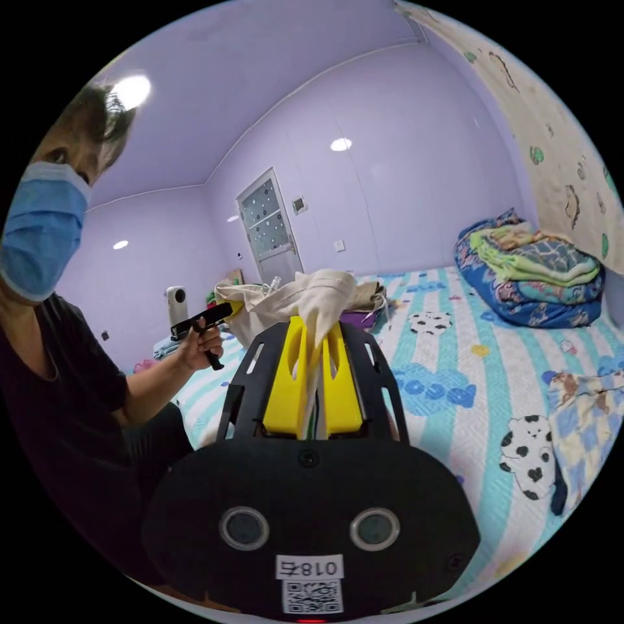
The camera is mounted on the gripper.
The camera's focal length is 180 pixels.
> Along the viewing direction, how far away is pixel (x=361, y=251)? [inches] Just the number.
57.1
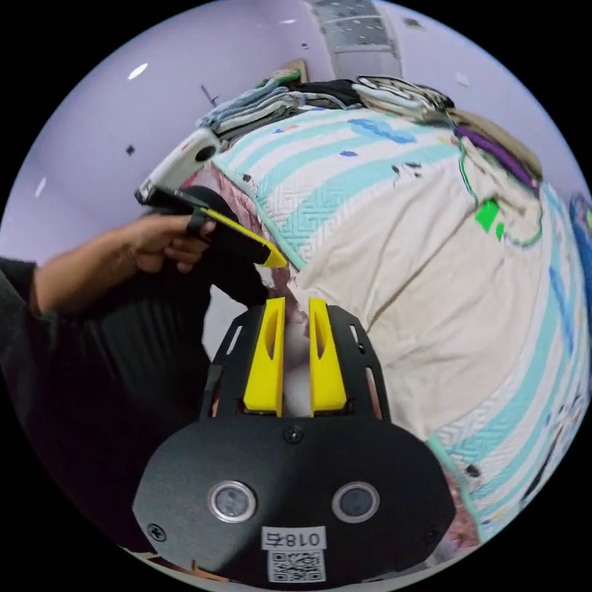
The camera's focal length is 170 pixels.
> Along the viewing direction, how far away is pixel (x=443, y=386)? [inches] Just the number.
5.1
